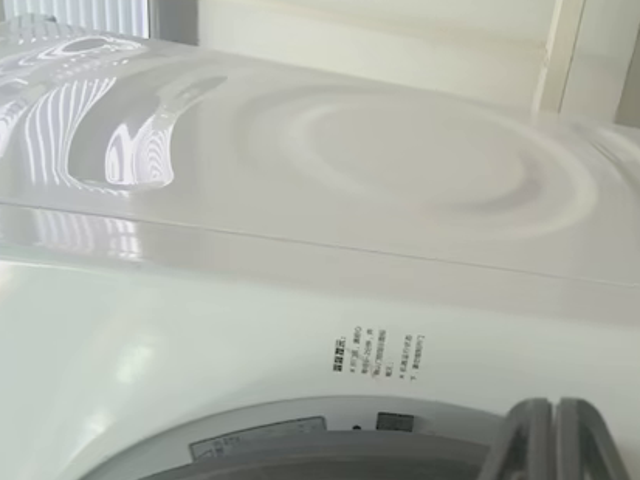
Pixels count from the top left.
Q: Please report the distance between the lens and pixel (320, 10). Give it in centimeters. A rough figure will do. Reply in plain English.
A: Pixel (320, 10) has a depth from the camera of 138 centimeters.
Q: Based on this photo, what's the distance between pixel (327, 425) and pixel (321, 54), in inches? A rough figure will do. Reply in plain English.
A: Pixel (327, 425) and pixel (321, 54) sit about 42 inches from each other.
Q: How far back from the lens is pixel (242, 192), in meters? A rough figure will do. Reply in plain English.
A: Pixel (242, 192) has a depth from the camera of 0.51 meters.
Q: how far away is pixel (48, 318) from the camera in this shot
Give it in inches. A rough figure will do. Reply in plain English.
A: The z-distance from the camera to pixel (48, 318) is 17 inches.
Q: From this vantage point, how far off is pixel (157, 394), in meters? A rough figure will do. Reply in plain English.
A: Relative to the camera, pixel (157, 394) sits at a depth of 0.44 meters.
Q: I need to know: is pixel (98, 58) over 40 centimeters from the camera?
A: yes
